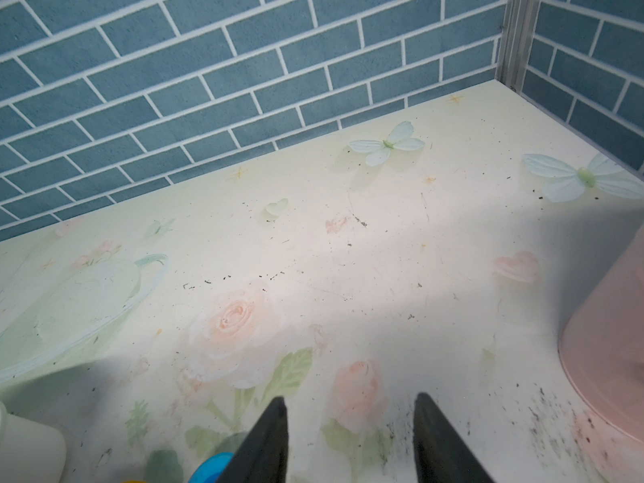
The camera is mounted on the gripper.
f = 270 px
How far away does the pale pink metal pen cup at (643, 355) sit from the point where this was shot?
~11.7 centimetres
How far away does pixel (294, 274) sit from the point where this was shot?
~31.2 centimetres
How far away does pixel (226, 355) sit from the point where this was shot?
~27.2 centimetres
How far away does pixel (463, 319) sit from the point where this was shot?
~22.5 centimetres
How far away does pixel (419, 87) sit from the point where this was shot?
~47.5 centimetres
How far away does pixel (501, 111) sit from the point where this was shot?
~39.8 centimetres
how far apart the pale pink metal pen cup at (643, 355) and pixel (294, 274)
~27.0 centimetres
